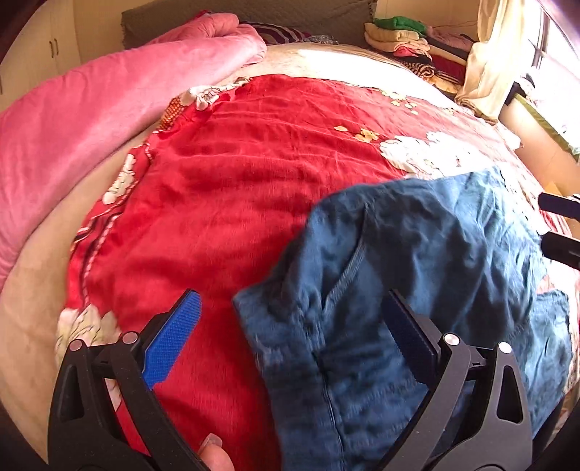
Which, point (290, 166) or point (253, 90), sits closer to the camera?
point (290, 166)

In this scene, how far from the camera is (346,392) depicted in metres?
0.099

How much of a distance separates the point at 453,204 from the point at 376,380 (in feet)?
0.641

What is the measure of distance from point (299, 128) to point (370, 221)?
173mm

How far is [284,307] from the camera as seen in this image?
129 mm

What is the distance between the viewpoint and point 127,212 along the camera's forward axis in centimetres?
17.0

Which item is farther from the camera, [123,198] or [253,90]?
[253,90]

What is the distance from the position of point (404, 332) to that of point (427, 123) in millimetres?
442

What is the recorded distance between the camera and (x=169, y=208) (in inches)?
7.30

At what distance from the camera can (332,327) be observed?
12.7cm

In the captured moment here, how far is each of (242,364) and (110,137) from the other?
1.260 feet

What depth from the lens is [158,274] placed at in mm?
154

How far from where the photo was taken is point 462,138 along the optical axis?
1.089ft

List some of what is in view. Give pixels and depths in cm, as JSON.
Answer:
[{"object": "pants", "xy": [416, 261], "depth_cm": 14.1}]

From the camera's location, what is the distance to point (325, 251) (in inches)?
6.07

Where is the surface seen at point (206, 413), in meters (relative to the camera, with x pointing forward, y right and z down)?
(0.094, -0.050, 0.111)

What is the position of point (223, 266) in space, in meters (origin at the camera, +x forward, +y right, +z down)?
(0.162, -0.050, 0.026)

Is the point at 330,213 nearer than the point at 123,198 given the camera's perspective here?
Yes
